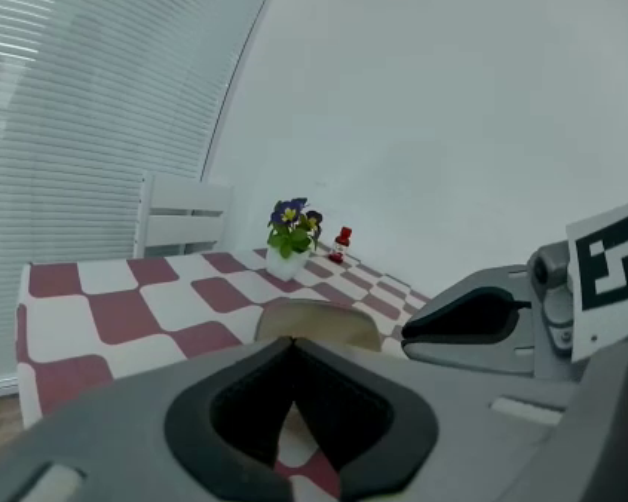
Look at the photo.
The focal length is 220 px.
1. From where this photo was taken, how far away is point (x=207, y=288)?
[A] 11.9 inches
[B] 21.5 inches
A
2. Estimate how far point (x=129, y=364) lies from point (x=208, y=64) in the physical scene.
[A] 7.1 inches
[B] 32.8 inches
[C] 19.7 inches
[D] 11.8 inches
B
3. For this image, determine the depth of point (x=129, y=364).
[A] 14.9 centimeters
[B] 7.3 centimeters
A
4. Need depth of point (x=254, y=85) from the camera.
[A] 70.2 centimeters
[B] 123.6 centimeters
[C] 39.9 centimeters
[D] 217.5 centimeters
A
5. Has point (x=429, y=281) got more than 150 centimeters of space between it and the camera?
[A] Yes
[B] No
B
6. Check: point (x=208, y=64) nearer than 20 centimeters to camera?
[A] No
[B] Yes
A
